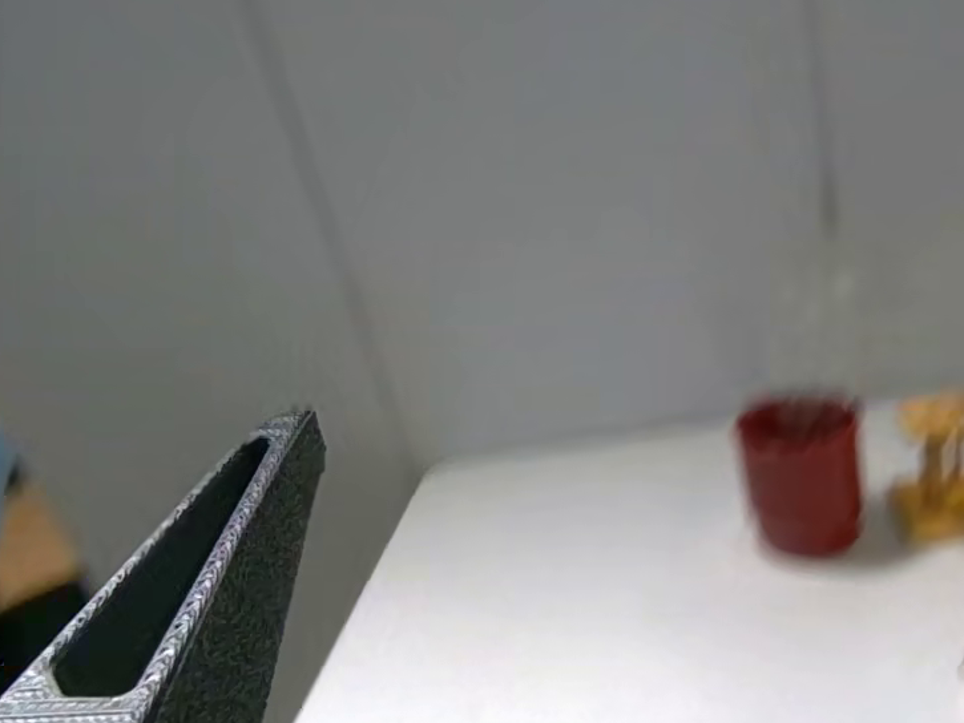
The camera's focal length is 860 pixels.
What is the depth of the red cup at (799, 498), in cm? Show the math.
Physical span ≈ 10.6 cm
Edges: (796, 397), (802, 555)
Span in pixels = √((802 − 796)² + (555 − 397)²) = 158 px
Depth = focal length × physical span ÷ span in pixels = 860 × 10.6 ÷ 158 = 57.7 cm
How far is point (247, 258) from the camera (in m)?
0.748
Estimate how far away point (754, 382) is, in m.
0.741
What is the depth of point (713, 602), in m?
0.539
